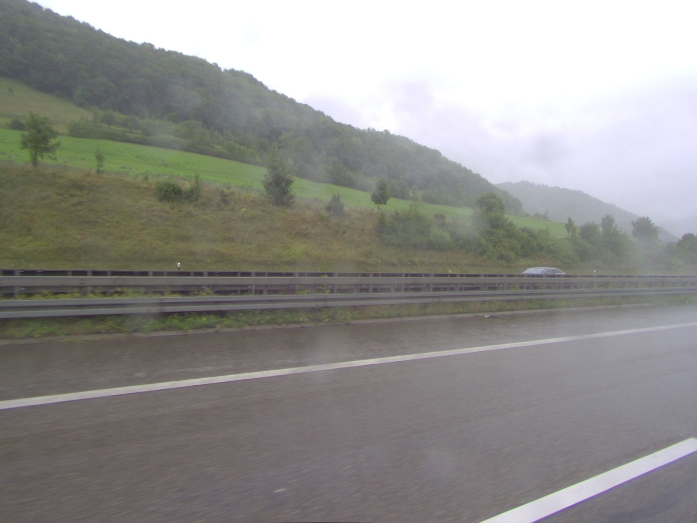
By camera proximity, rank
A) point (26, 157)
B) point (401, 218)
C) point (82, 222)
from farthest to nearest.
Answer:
point (401, 218) > point (26, 157) > point (82, 222)

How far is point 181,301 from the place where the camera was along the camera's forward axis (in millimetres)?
9122

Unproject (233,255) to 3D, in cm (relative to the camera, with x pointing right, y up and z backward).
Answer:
(-899, 48, -3310)

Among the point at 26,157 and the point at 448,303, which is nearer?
the point at 448,303

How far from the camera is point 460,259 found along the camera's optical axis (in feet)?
155

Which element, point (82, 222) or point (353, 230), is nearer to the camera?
point (82, 222)

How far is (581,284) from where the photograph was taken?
1864cm

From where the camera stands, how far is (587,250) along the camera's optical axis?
216 ft

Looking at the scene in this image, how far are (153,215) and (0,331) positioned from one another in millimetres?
29594

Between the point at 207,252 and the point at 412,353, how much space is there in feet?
91.2

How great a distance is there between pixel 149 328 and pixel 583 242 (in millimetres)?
68940

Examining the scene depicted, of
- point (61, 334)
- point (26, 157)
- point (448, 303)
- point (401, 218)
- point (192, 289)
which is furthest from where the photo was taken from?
point (401, 218)

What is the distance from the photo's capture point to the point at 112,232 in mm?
30719

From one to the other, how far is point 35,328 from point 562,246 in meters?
63.5

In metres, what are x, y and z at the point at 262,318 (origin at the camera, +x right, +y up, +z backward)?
(-2.06, -1.31, -10.12)

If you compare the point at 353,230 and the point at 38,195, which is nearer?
the point at 38,195

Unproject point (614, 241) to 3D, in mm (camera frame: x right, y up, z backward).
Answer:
(43593, 3178, -73046)

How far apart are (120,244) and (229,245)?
8168 mm

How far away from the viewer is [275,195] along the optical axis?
45040mm

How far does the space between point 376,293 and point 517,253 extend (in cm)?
4823

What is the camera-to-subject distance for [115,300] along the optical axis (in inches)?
328

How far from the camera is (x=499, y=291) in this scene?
14.9 m

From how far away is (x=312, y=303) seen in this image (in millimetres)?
10863
